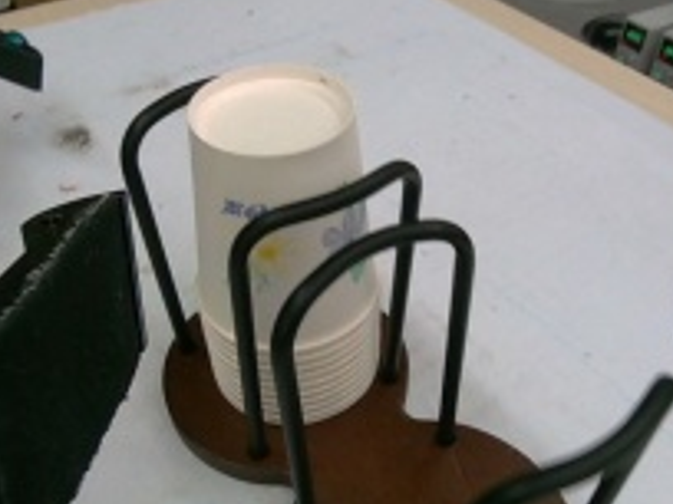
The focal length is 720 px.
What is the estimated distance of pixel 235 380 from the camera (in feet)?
0.922

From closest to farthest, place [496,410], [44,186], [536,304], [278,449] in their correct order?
[278,449]
[496,410]
[536,304]
[44,186]

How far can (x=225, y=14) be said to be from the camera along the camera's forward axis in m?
0.606

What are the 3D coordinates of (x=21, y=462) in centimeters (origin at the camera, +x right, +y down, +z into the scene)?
(-3.2, 2.2, 7.4)

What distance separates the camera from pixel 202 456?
28.8 cm

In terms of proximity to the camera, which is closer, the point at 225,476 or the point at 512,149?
the point at 225,476

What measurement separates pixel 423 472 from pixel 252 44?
395 millimetres

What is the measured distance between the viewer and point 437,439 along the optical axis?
28.3 centimetres

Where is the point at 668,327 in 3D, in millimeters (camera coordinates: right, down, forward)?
(162, 37, 344)

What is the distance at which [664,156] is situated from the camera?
17.71 inches

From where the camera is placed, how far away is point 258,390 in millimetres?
253

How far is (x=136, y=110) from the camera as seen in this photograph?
1.625ft

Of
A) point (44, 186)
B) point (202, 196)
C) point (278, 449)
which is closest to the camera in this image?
point (202, 196)

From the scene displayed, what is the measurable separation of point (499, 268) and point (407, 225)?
18.7cm

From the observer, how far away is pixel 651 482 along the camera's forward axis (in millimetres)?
282

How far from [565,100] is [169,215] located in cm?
28.3

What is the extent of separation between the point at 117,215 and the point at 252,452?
197 millimetres

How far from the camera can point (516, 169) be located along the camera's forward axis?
0.440 meters

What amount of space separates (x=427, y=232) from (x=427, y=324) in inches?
5.92

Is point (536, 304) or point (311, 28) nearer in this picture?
point (536, 304)

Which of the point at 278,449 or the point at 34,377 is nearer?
the point at 34,377

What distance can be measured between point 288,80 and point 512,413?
170 mm

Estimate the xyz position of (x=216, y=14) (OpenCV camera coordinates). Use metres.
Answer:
(-0.100, -0.198, 0.606)
